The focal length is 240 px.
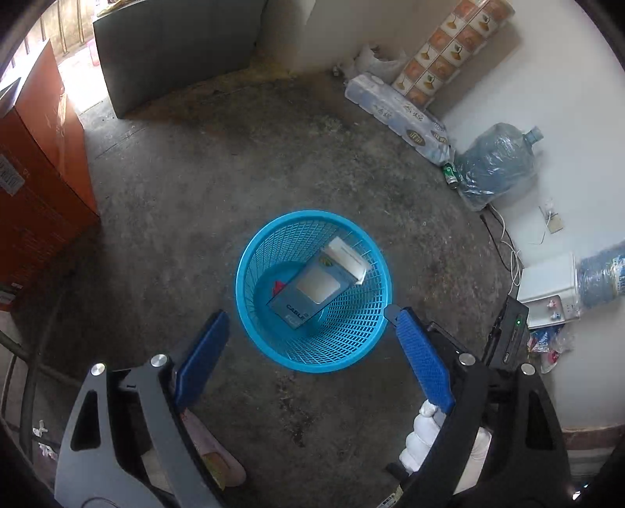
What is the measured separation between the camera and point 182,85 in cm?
60.6

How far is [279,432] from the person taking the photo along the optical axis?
0.45 m

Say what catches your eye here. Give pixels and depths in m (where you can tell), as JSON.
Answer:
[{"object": "blue mesh basket", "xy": [313, 214]}, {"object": "tissue pack", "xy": [395, 113], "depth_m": 0.804}, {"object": "grey cabinet", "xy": [176, 51]}, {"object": "red wrapper", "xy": [278, 287]}, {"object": "water bottle", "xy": [496, 164]}, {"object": "grey cable box", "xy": [318, 283]}]

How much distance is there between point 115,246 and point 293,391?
21.82 inches

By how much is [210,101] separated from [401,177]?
0.72m

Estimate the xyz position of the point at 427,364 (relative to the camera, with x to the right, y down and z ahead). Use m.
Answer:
(0.046, 0.046, 0.082)

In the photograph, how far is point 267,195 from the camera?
0.61 m

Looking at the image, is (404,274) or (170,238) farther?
(404,274)

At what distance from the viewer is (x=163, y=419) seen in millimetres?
46

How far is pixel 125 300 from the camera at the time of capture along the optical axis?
1.374ft

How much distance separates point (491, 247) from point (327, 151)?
0.86m

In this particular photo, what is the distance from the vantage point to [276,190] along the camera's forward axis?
0.62 metres

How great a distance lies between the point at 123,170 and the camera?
0.49 metres

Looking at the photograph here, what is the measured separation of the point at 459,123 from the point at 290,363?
4.079ft

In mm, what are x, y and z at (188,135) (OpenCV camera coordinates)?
(-371, -336, 582)

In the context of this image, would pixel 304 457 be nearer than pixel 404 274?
Yes

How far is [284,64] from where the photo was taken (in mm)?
766

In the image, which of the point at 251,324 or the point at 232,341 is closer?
the point at 251,324
